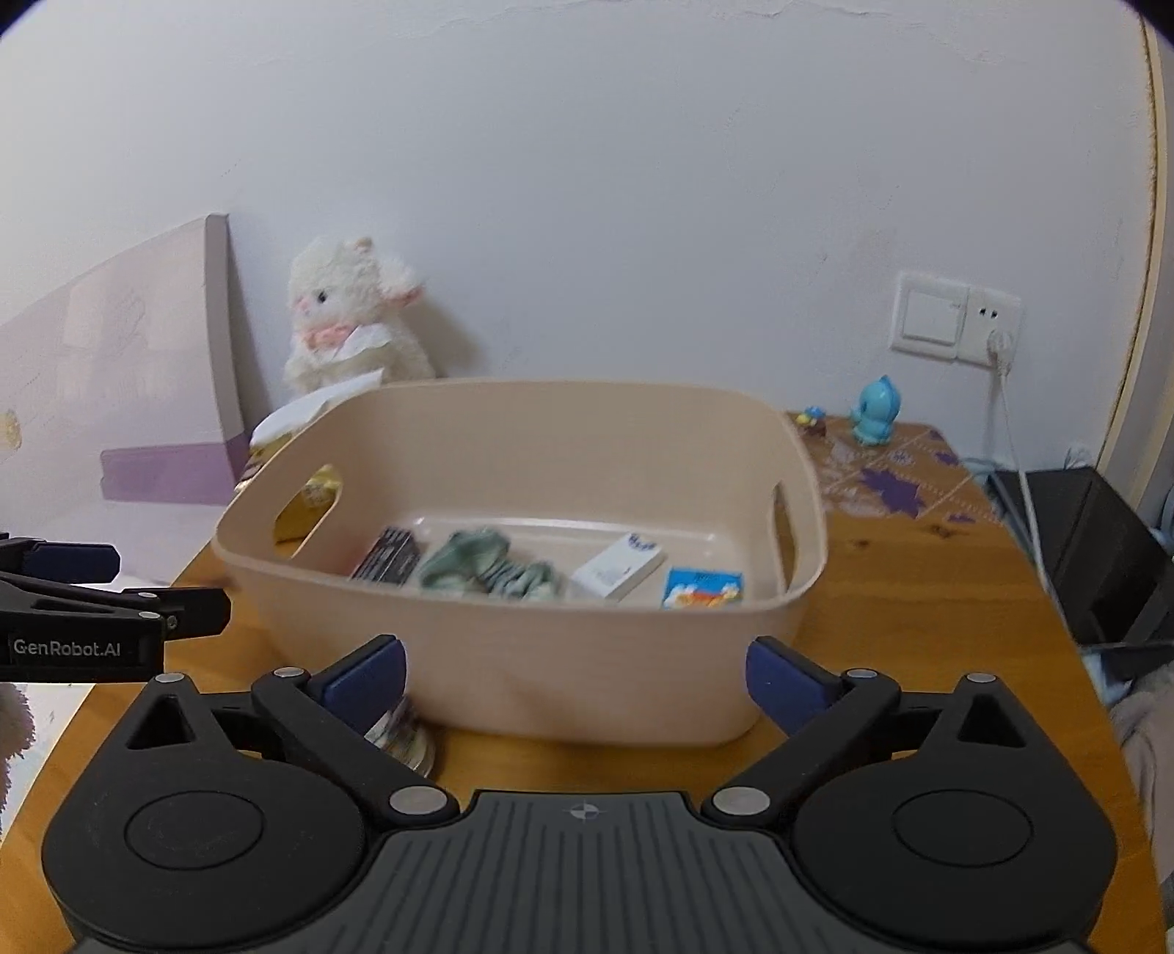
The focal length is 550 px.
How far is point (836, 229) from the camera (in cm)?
46.7
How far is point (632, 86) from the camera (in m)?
0.413
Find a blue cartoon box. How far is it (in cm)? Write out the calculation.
Position in the image: (702, 589)
Opposite edges: (664, 588), (742, 588)
Apparent span = 742 − 664 = 78 px
Real span ≈ 5.0 cm
Depth = focal length × real span ÷ apparent span = 550 × 5.0 ÷ 78 = 35.3 cm
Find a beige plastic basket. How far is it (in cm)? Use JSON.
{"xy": [587, 682], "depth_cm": 22.3}
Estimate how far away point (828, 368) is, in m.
0.556
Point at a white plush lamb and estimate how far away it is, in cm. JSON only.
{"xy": [351, 315], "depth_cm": 48.0}
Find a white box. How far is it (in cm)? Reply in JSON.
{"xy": [616, 566], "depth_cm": 36.5}
